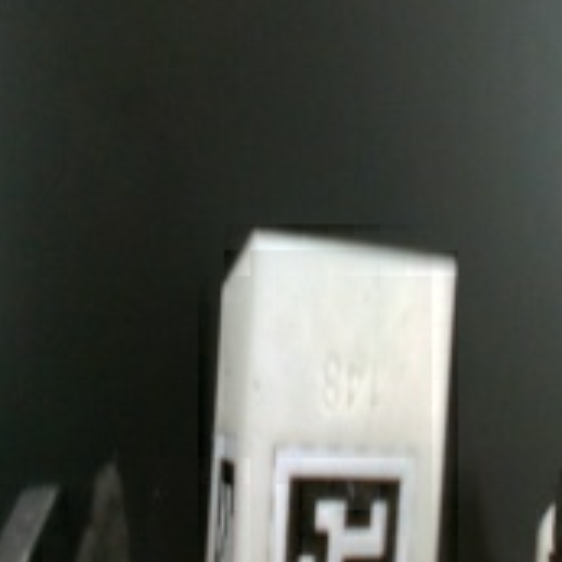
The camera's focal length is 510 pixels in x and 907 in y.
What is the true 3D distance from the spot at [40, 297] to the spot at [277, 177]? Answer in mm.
49 mm
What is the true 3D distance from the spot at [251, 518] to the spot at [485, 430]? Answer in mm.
77 mm
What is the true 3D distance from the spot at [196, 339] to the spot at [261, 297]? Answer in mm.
37 mm
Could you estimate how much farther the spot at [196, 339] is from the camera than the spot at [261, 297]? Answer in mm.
33 mm
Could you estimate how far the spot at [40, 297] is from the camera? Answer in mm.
103 mm
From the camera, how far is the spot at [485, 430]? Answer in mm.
132 mm
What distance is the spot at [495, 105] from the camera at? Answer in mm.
125 mm
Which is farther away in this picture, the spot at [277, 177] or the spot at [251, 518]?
The spot at [277, 177]
